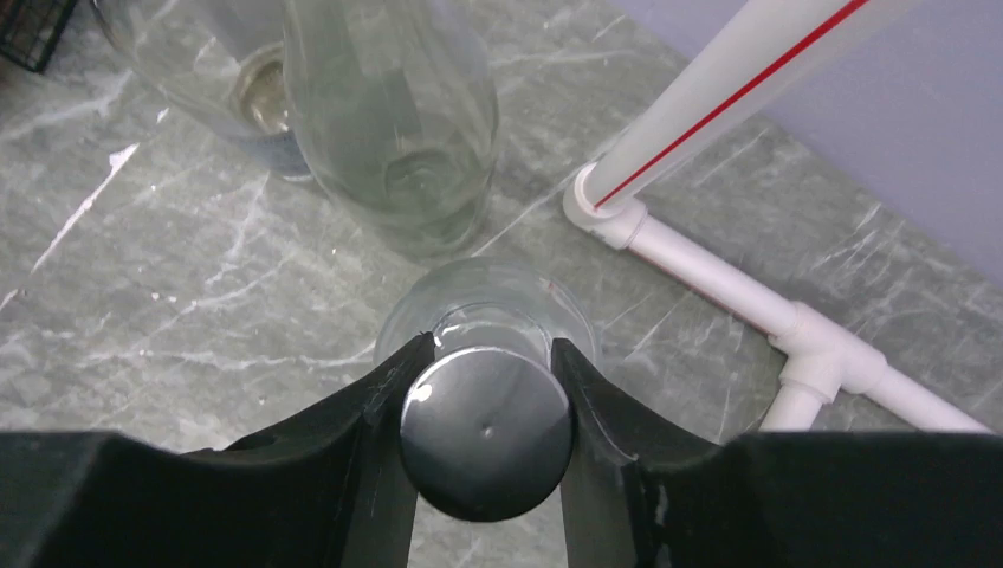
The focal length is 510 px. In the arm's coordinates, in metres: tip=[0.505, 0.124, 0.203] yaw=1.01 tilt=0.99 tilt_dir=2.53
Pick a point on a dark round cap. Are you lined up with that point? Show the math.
Dark round cap: at (485, 432)
Where the gripper would land, going straight down: (491, 346)
Offset right in the image ≈ -0.003 m
Offset up in the image ≈ -0.016 m
Image right, in the arm's axes = (cos(yaw), sin(yaw)) = (cos(1.01), sin(1.01)) = (0.532, 0.847)
Image up, in the arm's axes = (-sin(yaw), cos(yaw)) = (-0.847, 0.532)
Move = offset right × image right + offset up × image up = -0.003 × (0.532, 0.847) + (-0.016) × (-0.847, 0.532) = (0.012, -0.011) m
Target = tip + move = (0.505, 0.124) + (0.012, -0.011) = (0.517, 0.113) m
Distance to move = √(0.012² + (-0.011)²) = 0.016 m
Lined up (within 0.02 m)? 0.016 < 0.02, so yes
